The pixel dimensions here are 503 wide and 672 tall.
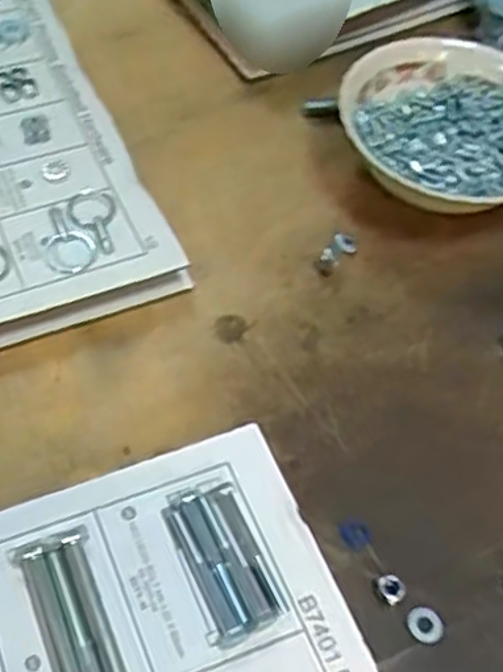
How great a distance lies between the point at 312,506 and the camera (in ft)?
1.373

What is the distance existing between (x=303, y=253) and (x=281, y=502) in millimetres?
178

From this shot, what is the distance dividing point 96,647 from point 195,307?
20.9 cm

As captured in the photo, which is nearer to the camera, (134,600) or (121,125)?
(134,600)

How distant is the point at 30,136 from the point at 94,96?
0.060 meters

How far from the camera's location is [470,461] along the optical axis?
17.82 inches

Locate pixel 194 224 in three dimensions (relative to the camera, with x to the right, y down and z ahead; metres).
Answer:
(-0.038, -0.073, 0.517)

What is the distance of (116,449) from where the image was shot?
1.380 ft

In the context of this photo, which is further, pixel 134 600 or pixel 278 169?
pixel 278 169

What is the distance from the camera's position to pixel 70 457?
0.416 m

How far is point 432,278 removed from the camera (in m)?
0.527

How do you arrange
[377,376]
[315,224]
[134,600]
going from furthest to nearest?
[315,224] → [377,376] → [134,600]

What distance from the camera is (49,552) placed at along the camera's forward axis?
14.66 inches

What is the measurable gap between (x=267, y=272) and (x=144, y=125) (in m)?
0.154

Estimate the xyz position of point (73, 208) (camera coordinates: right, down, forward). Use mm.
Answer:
(-112, -80, 485)

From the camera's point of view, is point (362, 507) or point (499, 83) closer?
point (362, 507)

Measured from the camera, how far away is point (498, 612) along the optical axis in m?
0.404

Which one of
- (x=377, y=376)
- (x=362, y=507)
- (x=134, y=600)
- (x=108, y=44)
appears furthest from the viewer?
(x=108, y=44)

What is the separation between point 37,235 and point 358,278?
20.4 cm

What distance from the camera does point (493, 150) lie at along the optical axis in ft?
1.760

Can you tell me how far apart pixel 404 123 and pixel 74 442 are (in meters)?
0.320

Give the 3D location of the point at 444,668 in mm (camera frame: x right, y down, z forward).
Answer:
(91, 159, 386)

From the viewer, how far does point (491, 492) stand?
0.443 metres
